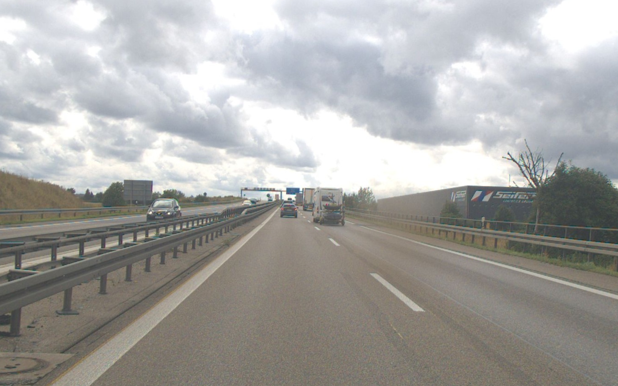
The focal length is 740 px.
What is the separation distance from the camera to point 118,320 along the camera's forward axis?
988cm

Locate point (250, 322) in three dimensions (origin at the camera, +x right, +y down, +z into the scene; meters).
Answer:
(-0.75, 1.59, 9.53)

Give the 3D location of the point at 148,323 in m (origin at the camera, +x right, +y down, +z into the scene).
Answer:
(-2.03, 1.58, 9.36)

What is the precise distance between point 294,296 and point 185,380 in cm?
598

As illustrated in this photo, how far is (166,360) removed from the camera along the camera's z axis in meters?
7.24

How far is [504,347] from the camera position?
8120 mm

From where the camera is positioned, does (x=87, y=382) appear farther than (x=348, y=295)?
No

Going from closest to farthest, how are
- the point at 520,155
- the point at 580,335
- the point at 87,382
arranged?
the point at 87,382 → the point at 580,335 → the point at 520,155

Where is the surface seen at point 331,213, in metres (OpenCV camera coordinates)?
(1.72, 1.53, 56.62)

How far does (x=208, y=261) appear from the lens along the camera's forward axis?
63.7ft

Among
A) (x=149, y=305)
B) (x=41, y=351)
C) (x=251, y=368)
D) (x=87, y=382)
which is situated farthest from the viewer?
(x=149, y=305)

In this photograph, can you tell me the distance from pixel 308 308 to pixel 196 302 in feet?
5.98

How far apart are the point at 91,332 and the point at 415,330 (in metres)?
3.91

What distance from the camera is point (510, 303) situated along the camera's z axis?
11.9 metres

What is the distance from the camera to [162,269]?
665 inches

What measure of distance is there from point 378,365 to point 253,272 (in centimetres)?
964

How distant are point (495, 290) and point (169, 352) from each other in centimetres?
780

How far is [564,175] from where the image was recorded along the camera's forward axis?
33724mm

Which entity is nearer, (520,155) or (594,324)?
(594,324)

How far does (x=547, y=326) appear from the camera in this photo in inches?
380

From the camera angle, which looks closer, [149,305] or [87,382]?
[87,382]

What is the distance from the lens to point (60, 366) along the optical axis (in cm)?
700

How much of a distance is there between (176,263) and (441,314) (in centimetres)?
947
